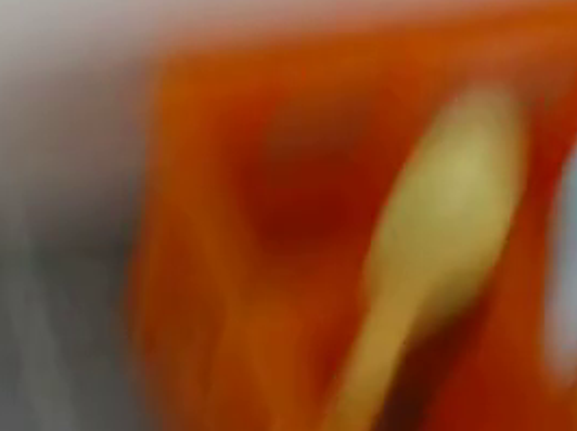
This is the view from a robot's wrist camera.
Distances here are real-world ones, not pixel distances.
> Straight-line distance, point 11,406 to point 133,382?
approx 38 millimeters
> How far back from the lens is point 276,334?
The depth is 337 millimeters.
> Camera distance of point 133,382?
Its depth is about 406 millimeters.
> Along the viewing direction, how far away is point 27,343?
About 406 millimeters.
> is point 198,31 closer than 810 millimeters to the camera
Yes or no?
Yes.
> Does the camera see point 11,406 at a greater distance than point 454,174? Yes or no?
Yes.
> How far is point 454,174 located from point 27,343?
Looks like 152 millimeters.
> distance camera point 267,419
Maybe 343 millimeters.
